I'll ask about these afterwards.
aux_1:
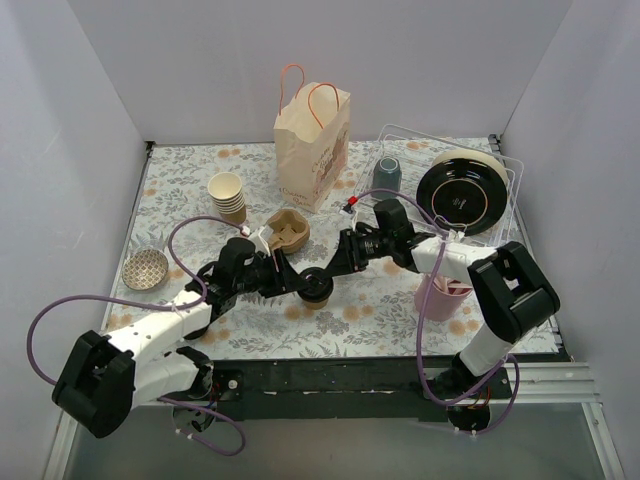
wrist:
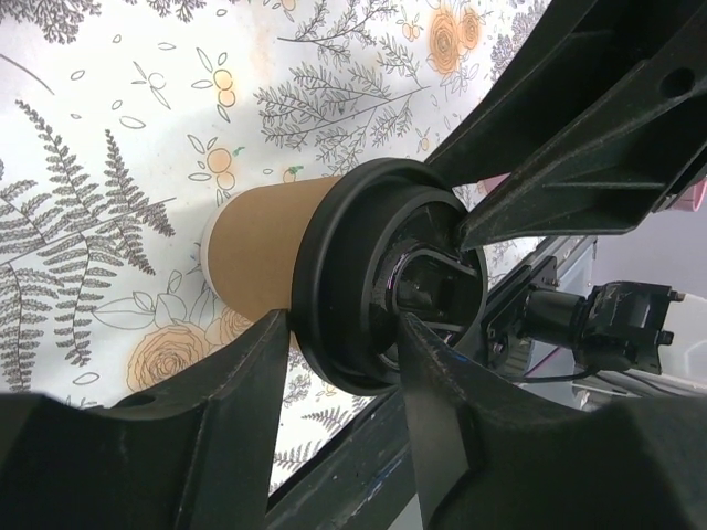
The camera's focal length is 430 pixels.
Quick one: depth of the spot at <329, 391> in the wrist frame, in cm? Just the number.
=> 28.8
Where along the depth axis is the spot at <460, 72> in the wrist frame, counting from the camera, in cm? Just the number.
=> 34.3
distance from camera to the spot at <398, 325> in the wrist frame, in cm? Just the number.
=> 14.3
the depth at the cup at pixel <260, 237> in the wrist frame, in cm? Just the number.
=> 16.4
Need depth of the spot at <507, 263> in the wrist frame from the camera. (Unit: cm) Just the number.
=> 47.0
